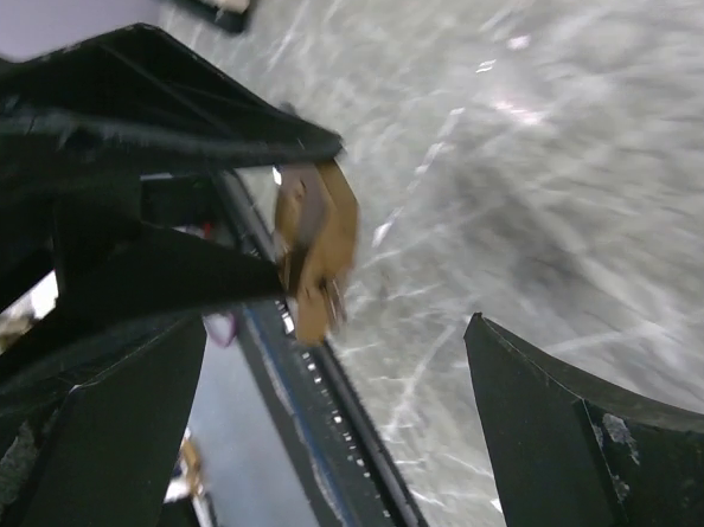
| the spot at (525, 218) or the spot at (87, 458) farther away | The spot at (525, 218) |
| sensor-to-spot at (275, 87) distance | 402 mm |
| the spot at (543, 137) depth (from camera) | 214 mm |
| the spot at (138, 205) → the spot at (548, 30) length | 196 mm |
| depth at the spot at (138, 205) | 202 mm |
| sensor-to-spot at (548, 30) distance | 205 mm |
| the spot at (522, 182) distance from lens | 225 mm |
